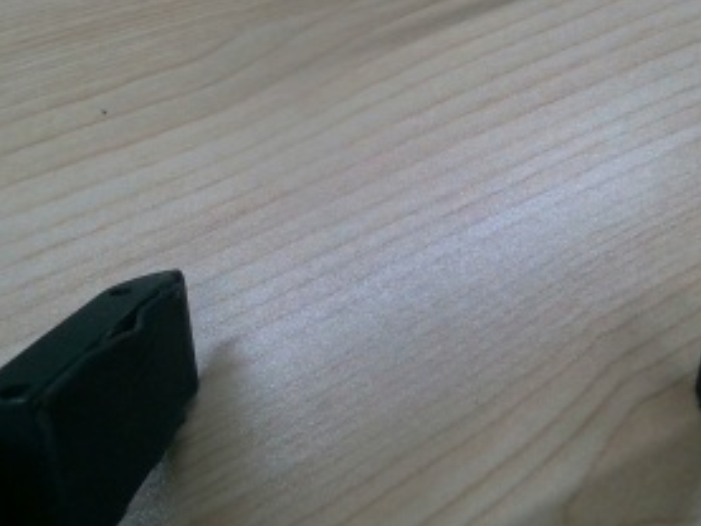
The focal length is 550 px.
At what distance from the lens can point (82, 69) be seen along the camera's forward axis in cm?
13.7

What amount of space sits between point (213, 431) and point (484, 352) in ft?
0.16

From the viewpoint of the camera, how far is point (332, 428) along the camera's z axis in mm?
95

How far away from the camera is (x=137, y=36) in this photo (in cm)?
14.2

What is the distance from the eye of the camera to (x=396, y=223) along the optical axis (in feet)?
0.37

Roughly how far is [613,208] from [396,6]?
0.253 ft

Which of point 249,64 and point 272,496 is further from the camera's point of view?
point 249,64

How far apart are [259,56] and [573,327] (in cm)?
9.7

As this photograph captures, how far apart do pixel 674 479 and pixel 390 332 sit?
5.4cm

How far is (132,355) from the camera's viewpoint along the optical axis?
72 mm

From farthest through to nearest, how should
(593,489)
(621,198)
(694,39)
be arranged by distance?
(694,39) → (621,198) → (593,489)

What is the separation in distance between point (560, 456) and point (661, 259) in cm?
4.5

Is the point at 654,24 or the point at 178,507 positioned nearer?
the point at 178,507

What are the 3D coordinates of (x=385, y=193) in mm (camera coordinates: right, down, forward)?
(8, -15, 116)

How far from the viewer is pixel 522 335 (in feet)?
0.33

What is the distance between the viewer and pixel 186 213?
117 millimetres

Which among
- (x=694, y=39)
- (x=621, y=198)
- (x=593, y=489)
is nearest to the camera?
(x=593, y=489)

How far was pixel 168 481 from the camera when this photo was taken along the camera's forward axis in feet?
0.30

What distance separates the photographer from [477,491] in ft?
0.29

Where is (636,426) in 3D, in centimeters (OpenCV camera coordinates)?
(4.9, 2.8, 9.1)

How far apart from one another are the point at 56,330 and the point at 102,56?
9.3 cm

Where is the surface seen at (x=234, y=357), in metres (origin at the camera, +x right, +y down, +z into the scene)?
(-0.021, 0.017, 0.102)

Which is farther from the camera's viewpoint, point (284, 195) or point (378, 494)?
point (284, 195)
